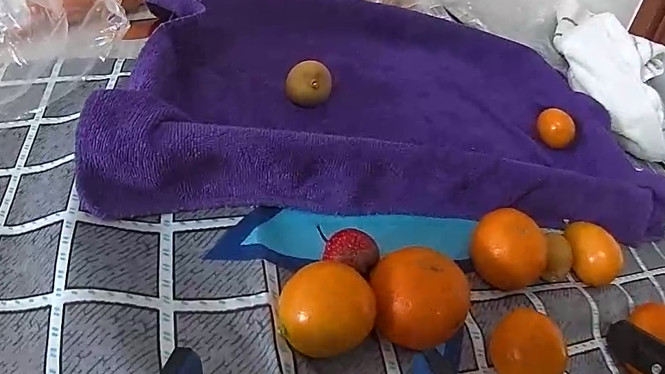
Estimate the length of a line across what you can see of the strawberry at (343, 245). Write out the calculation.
Actual span ≈ 2.3 cm
Opposite edges: (322, 238), (378, 258)
Apparent span = √((378 − 322)² + (258 − 238)²) = 59 px
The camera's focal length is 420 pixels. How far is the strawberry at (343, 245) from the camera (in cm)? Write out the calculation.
Distance = focal length × actual span / apparent span = 420 × 2.3 / 59 = 16.4 cm
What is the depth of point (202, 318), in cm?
15.0
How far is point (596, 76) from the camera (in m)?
0.339
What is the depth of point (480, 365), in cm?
16.2
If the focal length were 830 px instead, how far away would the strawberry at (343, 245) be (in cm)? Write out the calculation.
Distance = focal length × actual span / apparent span = 830 × 2.3 / 59 = 32.4 cm
